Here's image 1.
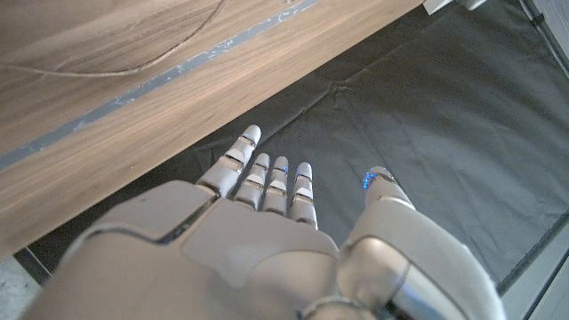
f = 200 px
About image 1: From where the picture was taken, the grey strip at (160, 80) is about 0.228 metres away.
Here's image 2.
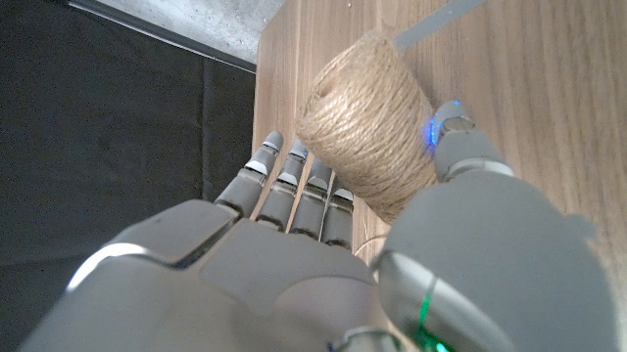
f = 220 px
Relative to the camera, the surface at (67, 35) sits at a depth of 0.354 metres.
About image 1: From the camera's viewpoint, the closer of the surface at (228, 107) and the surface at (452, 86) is the surface at (228, 107).
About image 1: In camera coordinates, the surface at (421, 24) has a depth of 0.631 metres.
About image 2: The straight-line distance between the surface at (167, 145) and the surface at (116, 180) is 0.096 metres.
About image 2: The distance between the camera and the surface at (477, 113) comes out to 0.178 metres.
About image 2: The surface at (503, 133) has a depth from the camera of 0.165 metres.
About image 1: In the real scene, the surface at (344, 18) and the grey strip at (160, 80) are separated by 0.362 metres, point to point.
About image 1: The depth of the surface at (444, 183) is 0.594 metres.
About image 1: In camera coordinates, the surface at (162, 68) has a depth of 0.216 metres.
